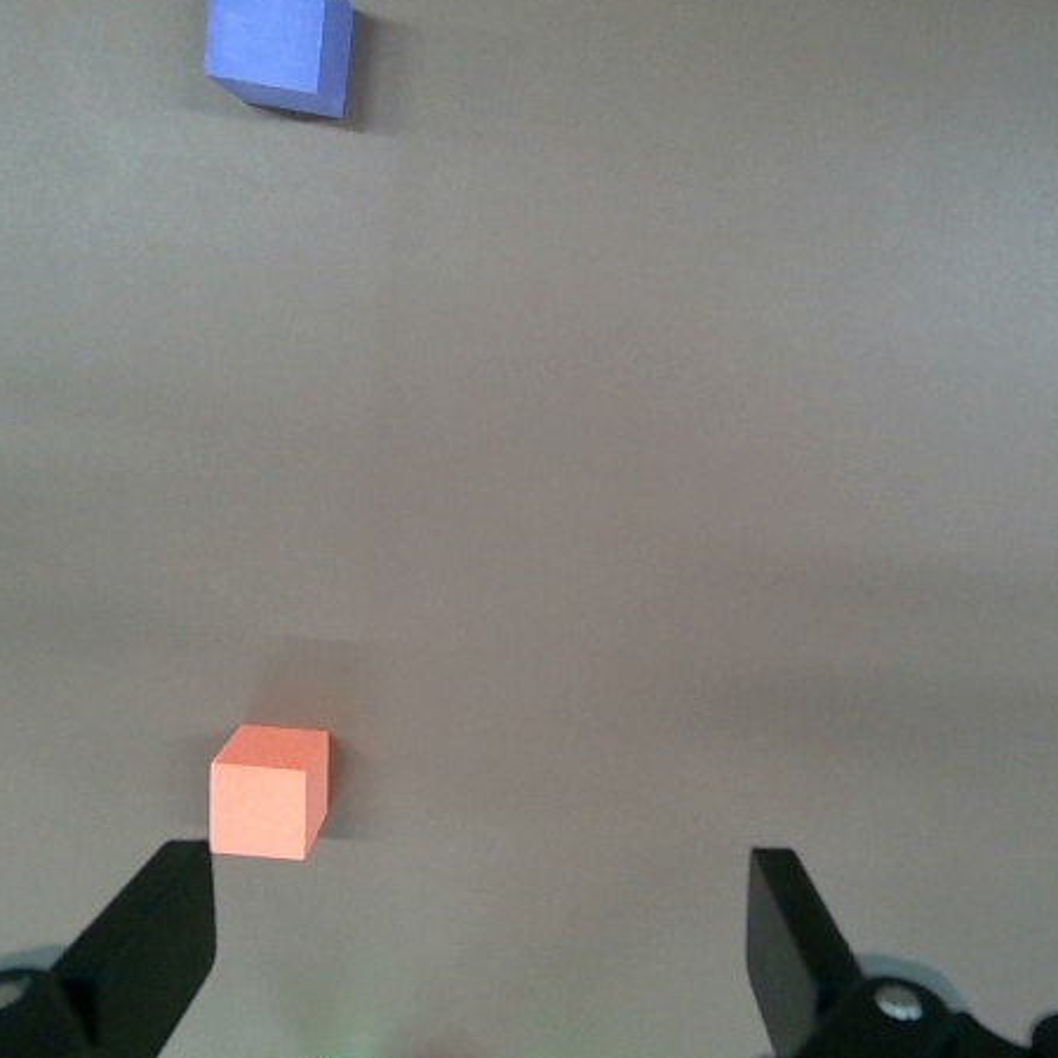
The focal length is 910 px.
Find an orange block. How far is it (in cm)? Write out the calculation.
Location: (269, 774)
Endpoints: (263, 857), (274, 728)
Size in the image = sqrt((274 - 263)^2 + (857 - 728)^2) = 129 px
Physical size ≈ 8.2 cm
Distance from the camera = focal length * physical size / size in the image = 910 * 8.2 / 129 = 57.8 cm
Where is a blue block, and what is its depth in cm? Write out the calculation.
Location: (278, 34)
Endpoints: (207, 31), (348, 43)
Size in the image = sqrt((348 - 207)^2 + (43 - 31)^2) = 142 px
Physical size ≈ 7.3 cm
Distance from the camera = focal length * physical size / size in the image = 910 * 7.3 / 142 = 46.8 cm
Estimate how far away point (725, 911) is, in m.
0.647
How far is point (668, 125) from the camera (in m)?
0.530
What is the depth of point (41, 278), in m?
0.550
